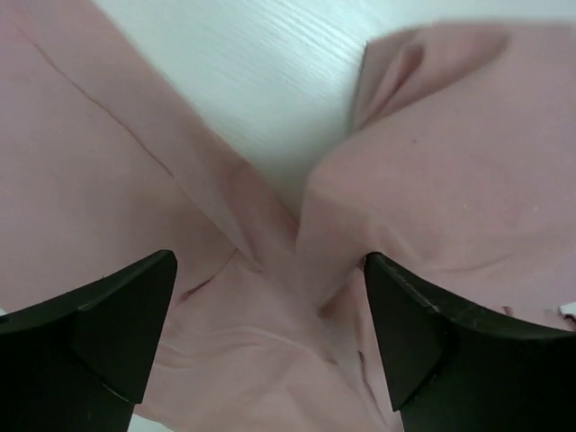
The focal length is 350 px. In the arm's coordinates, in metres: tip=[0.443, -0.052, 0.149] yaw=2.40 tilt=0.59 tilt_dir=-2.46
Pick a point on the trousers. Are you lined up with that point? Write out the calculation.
Trousers: pixel (451, 162)
Going straight down, the gripper lands at: (258, 191)
Offset right in the image ≈ 0.126 m
Offset up in the image ≈ 0.026 m
Image right, in the arm's axes = (cos(yaw), sin(yaw)) = (cos(2.40), sin(2.40)) = (-0.737, 0.675)
Image up, in the arm's axes = (-sin(yaw), cos(yaw)) = (-0.675, -0.737)
Move = offset right × image right + offset up × image up = 0.126 × (-0.737, 0.675) + 0.026 × (-0.675, -0.737) = (-0.110, 0.066) m
Target = tip + move = (0.443, -0.052) + (-0.110, 0.066) = (0.333, 0.014) m
Distance to move = √((-0.110)² + 0.066²) = 0.128 m
Lined up (within 0.02 m)? 0.128 ≥ 0.02, so no
